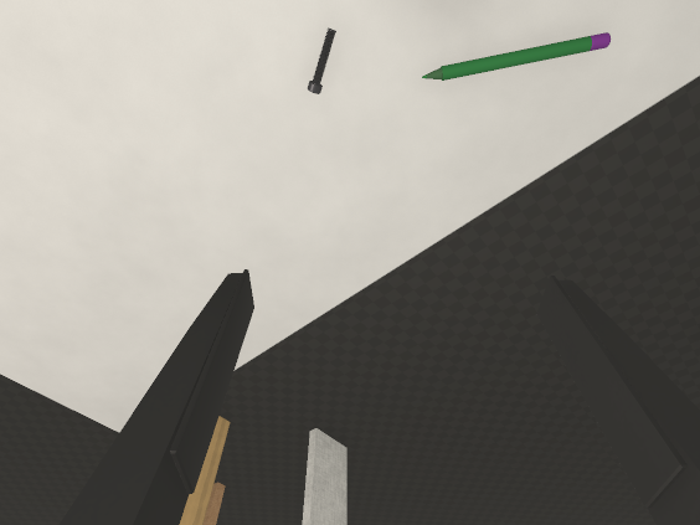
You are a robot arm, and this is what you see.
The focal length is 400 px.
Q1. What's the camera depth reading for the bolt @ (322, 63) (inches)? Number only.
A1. 9.9

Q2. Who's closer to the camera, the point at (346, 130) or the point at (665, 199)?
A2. point at (346, 130)

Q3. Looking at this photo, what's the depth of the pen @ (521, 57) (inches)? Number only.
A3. 9.8

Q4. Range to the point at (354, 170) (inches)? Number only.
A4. 11.9

